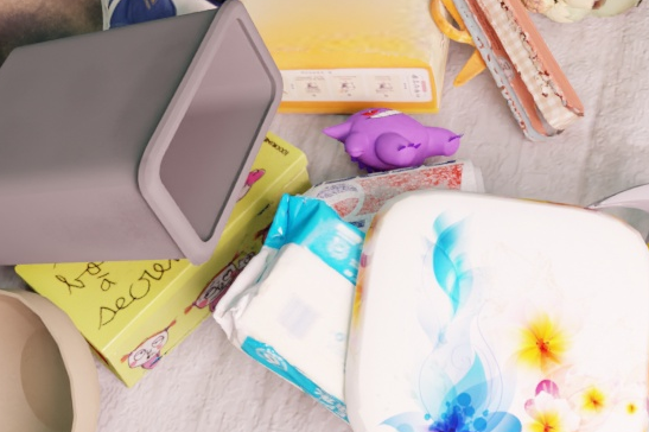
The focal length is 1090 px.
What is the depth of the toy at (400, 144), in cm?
87.3
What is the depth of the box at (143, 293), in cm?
87.0
